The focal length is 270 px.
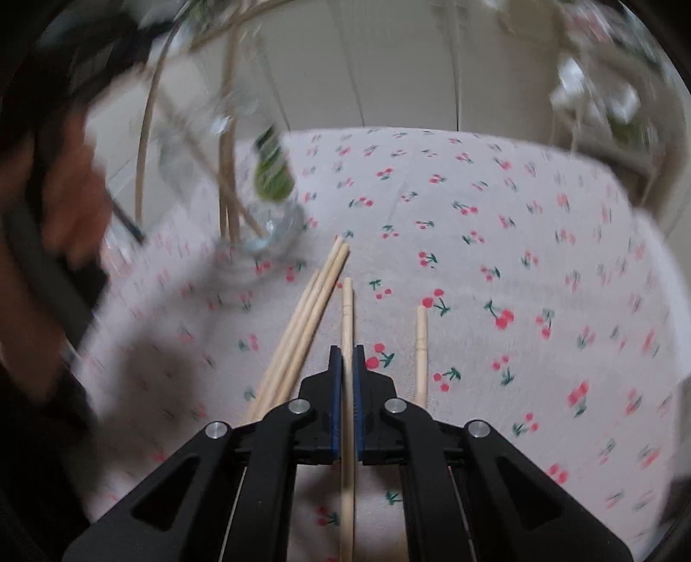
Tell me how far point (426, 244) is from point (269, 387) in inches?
5.02

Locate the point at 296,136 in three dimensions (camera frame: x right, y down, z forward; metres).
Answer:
(-0.067, -0.198, 0.298)

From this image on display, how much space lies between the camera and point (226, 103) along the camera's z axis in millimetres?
112

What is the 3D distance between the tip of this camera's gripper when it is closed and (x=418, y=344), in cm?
3.6

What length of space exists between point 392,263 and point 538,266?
96 mm

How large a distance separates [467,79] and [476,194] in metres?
0.80

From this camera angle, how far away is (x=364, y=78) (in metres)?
0.74

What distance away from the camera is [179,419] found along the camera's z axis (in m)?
0.13

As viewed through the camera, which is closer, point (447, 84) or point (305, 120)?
point (447, 84)

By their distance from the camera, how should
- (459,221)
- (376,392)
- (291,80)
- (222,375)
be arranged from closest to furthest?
(376,392), (222,375), (459,221), (291,80)

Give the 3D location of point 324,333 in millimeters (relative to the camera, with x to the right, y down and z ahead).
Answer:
(-13, 24, 145)

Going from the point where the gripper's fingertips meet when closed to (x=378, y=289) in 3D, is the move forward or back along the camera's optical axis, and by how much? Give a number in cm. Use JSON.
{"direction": "forward", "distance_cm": 2.4}

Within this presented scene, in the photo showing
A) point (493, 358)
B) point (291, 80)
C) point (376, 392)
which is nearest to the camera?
point (376, 392)

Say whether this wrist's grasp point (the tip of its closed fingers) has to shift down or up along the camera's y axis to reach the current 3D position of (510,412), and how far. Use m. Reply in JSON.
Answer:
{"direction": "down", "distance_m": 0.021}

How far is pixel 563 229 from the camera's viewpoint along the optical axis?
5.62 inches

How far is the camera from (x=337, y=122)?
95.7 cm

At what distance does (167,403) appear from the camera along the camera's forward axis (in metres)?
0.14

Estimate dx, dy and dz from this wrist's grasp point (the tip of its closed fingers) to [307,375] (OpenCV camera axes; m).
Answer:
(-0.022, 0.008, 0.005)

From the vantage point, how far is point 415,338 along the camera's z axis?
0.434 feet

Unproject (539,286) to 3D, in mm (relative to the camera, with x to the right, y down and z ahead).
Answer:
(114, -2, 128)

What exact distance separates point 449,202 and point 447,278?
6.9 centimetres

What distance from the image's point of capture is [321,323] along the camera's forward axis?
14.9cm

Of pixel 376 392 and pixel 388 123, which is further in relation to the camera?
pixel 388 123

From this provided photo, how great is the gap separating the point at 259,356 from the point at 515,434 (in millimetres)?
143

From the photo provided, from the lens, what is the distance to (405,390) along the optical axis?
11.9 cm

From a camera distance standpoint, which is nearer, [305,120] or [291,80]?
[291,80]

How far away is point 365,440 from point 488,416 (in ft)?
0.23
